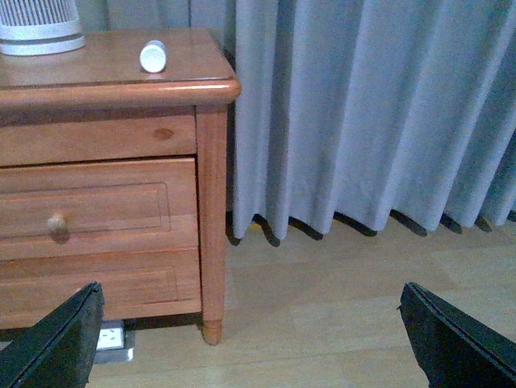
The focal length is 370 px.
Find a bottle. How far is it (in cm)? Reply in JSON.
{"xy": [153, 56], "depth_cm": 43.2}
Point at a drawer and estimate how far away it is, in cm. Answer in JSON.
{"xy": [58, 214], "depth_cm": 50.6}
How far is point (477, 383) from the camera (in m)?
0.07
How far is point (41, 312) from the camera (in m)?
0.61
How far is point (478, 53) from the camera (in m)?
0.73
